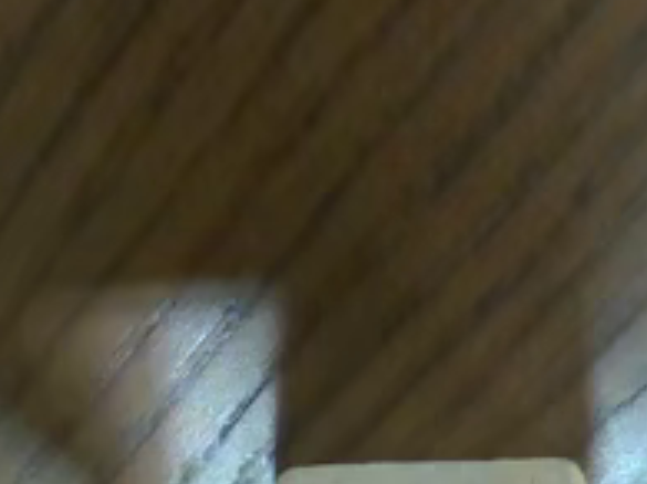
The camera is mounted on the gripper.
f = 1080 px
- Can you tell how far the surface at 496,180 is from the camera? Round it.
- About 0.09m.
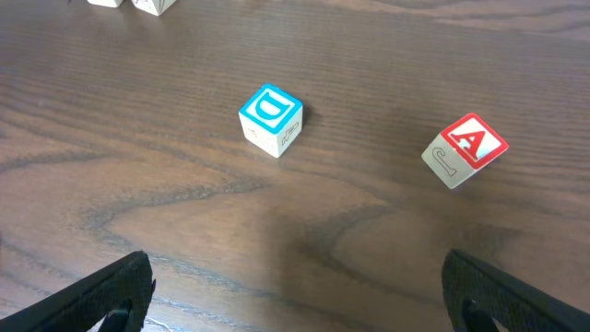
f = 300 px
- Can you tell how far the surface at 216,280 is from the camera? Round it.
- About 0.17m.
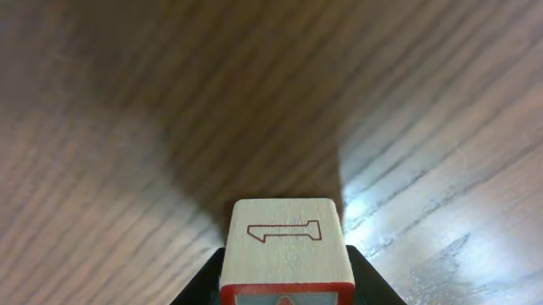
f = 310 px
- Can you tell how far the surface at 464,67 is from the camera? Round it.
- About 0.07m.
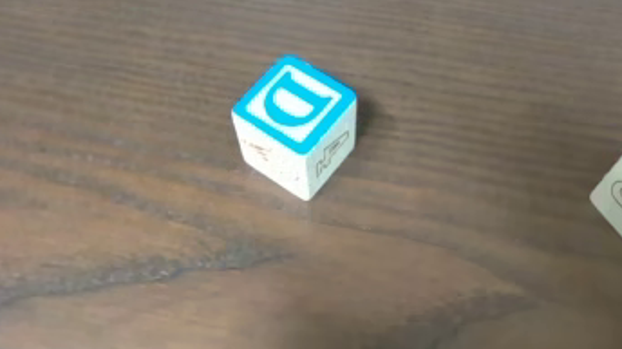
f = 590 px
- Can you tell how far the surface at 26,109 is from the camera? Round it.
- About 0.22m.
